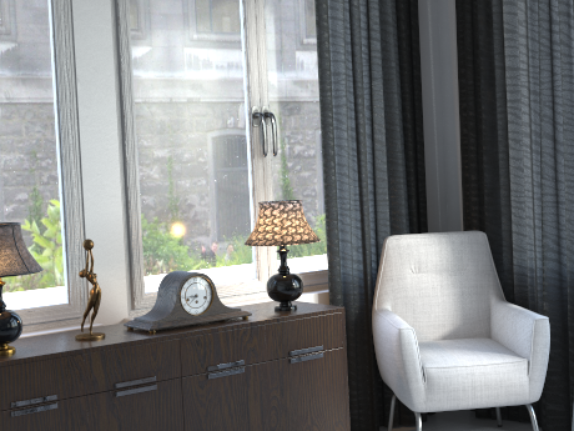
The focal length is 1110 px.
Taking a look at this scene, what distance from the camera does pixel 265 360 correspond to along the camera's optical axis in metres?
3.83

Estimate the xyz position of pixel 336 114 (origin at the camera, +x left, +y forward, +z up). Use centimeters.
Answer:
(-20, 448, 41)

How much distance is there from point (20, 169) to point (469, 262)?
1849 mm

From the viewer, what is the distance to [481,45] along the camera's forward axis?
4621mm

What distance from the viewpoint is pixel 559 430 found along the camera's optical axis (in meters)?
4.39

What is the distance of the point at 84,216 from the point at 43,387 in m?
0.80

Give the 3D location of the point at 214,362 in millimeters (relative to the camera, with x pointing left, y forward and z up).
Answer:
(243, 3708, -492)

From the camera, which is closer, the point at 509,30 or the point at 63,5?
the point at 63,5

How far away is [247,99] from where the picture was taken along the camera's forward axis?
437 centimetres

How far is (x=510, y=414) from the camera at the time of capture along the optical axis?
15.3ft

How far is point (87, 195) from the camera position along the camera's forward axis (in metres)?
3.97

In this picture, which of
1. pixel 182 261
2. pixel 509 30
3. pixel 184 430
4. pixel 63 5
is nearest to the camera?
pixel 184 430

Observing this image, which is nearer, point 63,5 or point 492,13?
point 63,5

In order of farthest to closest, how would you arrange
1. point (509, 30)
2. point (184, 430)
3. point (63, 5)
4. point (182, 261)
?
point (509, 30) → point (182, 261) → point (63, 5) → point (184, 430)

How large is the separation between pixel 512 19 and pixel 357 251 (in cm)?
115

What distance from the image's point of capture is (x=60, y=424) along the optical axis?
133 inches

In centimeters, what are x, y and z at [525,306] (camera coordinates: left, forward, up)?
(-99, 459, -38)

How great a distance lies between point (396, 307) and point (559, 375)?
27.6 inches

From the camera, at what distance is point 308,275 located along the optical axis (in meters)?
4.55

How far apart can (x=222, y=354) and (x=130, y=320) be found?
1.53 feet

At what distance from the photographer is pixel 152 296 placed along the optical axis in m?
4.12

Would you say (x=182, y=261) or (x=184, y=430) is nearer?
(x=184, y=430)

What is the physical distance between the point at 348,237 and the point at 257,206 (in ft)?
1.33
